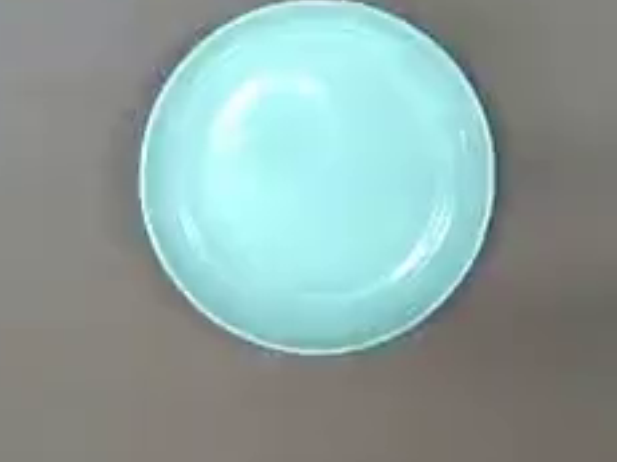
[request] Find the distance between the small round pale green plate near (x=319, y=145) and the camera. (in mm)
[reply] 590 millimetres.
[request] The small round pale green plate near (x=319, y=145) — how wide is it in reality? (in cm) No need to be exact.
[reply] 20 centimetres.
